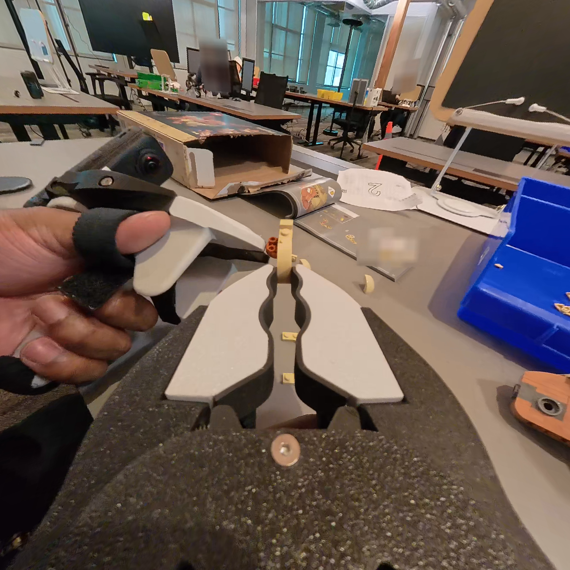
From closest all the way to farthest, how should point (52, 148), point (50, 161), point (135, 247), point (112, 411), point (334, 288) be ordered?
1. point (112, 411)
2. point (334, 288)
3. point (135, 247)
4. point (50, 161)
5. point (52, 148)

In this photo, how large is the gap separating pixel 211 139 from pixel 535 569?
79.8cm

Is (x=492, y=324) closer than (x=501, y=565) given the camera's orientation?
No

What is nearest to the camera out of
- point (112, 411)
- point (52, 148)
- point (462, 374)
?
point (112, 411)

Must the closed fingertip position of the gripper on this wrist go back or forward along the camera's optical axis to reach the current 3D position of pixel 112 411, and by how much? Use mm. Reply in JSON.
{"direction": "back", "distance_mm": 84}

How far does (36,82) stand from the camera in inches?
52.65

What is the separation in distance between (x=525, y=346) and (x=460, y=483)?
10.16 inches

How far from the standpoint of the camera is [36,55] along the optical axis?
1535mm

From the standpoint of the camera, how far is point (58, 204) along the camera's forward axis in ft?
0.467

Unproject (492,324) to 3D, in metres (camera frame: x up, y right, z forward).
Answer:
(-0.039, 0.203, 0.234)

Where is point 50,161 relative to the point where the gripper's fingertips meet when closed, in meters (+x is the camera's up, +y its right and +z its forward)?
(0.229, -0.451, 0.317)

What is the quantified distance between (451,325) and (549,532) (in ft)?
0.507

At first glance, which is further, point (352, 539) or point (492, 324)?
point (492, 324)

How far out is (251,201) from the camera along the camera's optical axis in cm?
43.0

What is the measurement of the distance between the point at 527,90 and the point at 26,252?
0.706m

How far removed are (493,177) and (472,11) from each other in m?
1.227

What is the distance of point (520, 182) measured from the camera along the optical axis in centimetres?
33.8

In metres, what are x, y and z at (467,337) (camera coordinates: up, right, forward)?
(-0.053, 0.185, 0.243)

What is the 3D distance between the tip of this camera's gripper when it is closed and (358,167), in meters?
0.664

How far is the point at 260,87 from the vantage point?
2.966 metres

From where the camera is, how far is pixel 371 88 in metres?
3.698

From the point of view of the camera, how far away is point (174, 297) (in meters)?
0.165

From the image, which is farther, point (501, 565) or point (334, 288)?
point (334, 288)

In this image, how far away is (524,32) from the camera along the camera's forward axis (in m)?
0.408

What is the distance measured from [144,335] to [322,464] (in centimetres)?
20.0

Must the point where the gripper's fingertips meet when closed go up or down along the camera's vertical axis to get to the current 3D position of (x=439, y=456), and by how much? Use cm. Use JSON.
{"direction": "down", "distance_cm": 4.7}

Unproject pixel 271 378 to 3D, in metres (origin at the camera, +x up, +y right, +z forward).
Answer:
(-0.030, -0.004, 0.076)
